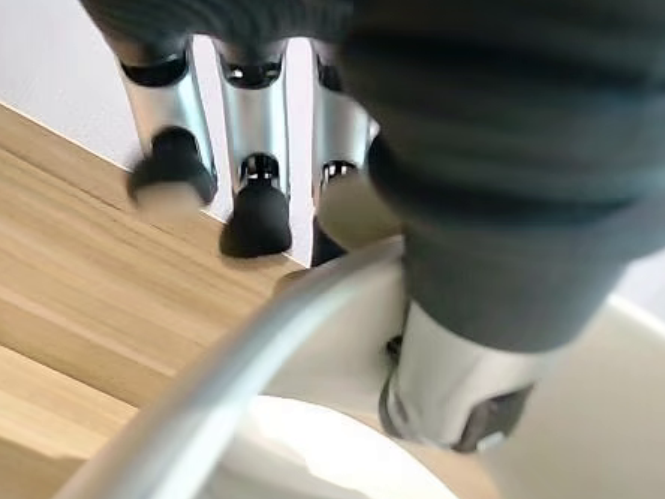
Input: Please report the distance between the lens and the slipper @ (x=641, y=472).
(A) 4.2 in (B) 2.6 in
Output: A
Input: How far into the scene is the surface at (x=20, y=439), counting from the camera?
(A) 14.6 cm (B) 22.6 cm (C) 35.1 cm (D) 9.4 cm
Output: D
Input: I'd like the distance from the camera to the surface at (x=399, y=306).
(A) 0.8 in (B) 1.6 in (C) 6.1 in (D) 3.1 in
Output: D
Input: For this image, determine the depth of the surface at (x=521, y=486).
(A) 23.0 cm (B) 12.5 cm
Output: B
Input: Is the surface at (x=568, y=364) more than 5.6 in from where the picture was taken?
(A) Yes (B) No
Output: B
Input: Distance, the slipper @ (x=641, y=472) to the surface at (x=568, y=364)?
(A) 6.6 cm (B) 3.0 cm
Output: B
